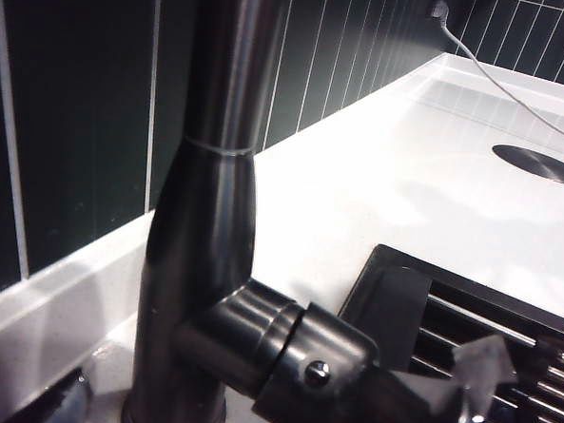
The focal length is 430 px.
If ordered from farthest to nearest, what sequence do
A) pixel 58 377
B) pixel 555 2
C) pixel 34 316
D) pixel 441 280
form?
pixel 555 2, pixel 441 280, pixel 58 377, pixel 34 316

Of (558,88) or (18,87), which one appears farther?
(558,88)

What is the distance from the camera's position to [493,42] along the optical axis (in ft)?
5.377

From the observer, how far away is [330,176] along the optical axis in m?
0.512

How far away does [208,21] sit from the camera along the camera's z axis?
0.395ft

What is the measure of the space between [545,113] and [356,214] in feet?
3.604

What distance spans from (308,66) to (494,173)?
0.400 metres

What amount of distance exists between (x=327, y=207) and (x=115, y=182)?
0.254m

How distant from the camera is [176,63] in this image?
0.764 feet

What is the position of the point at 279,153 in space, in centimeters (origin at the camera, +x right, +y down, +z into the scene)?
(-0.3, -5.4, 39.9)

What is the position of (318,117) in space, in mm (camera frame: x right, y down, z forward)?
(41, -108, 493)

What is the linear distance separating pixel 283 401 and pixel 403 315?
0.182 meters

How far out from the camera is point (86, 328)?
0.218 metres

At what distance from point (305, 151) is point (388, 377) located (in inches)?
13.19

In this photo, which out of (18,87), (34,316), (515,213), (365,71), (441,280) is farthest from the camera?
(365,71)

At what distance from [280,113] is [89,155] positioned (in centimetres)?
21.9

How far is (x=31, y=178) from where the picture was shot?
176mm

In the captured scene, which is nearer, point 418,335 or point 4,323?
point 4,323

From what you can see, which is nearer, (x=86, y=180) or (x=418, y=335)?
(x=86, y=180)

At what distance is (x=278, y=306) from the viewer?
15.9 cm

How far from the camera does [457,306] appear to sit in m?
0.350

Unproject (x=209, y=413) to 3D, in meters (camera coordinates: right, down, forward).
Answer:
(-0.031, 0.087, 0.188)

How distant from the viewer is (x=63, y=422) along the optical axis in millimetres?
86
